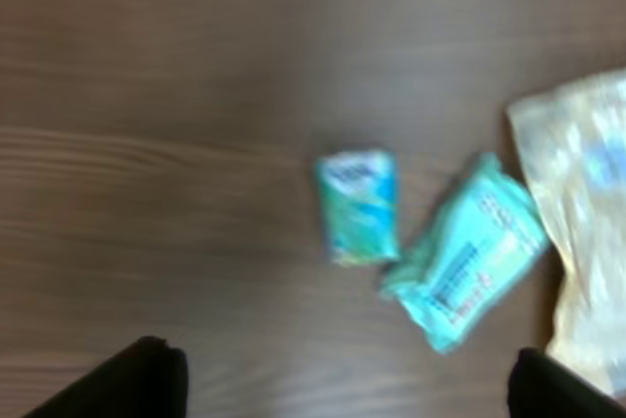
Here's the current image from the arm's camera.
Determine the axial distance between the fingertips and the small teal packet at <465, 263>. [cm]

22.6 cm

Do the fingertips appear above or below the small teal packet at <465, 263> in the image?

below

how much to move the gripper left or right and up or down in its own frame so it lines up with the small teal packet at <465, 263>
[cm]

8.2 cm right; 13.2 cm down

